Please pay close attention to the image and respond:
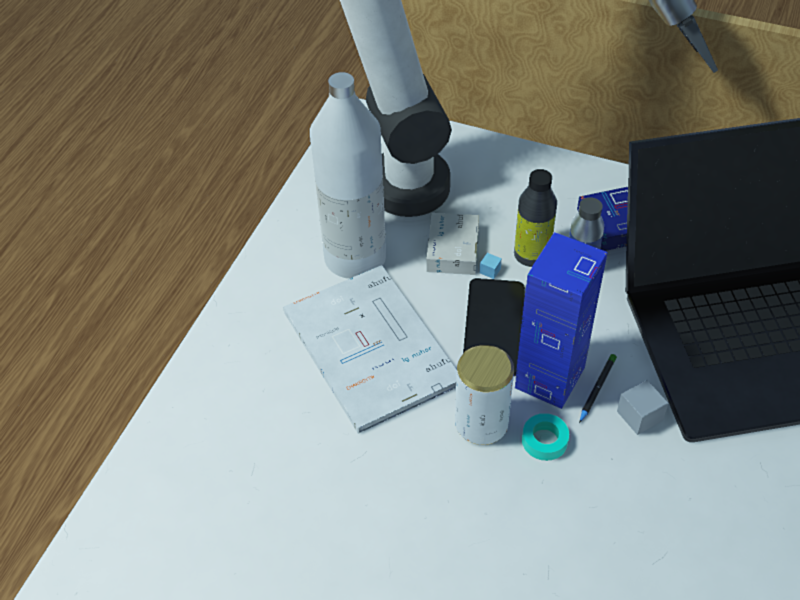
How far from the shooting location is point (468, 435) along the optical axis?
4.198 feet

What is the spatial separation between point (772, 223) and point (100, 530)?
937mm

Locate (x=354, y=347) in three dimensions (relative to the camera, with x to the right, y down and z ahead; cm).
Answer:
(-5.9, 6.2, 137.1)

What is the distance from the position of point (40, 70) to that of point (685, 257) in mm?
2455

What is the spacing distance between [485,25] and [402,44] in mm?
510

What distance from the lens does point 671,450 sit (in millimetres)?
1281

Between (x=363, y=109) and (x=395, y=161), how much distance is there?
0.214 metres

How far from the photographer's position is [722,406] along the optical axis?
1.305 m

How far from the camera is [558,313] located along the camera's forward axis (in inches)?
46.85

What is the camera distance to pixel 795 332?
1.374 metres

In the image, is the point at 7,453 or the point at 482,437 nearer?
the point at 482,437

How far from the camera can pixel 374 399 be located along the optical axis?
1320mm

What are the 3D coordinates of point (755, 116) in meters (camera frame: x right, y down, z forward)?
(0.581, -0.300, 1.726)

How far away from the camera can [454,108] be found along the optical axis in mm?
1960

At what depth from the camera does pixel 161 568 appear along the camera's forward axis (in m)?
1.197

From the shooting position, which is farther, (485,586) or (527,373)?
(527,373)

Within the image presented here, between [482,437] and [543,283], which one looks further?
[482,437]
